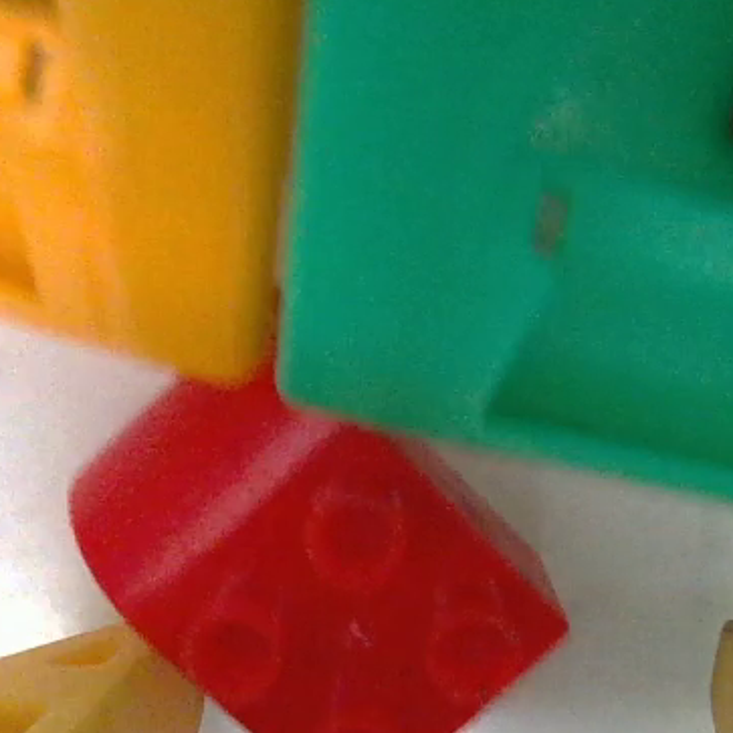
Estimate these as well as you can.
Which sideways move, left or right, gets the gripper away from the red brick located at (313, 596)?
Right.
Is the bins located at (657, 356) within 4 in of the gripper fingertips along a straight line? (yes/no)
Yes.
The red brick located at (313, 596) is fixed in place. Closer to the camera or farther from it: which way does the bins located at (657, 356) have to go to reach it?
Farther.
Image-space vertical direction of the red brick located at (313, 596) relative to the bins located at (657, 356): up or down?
Down.
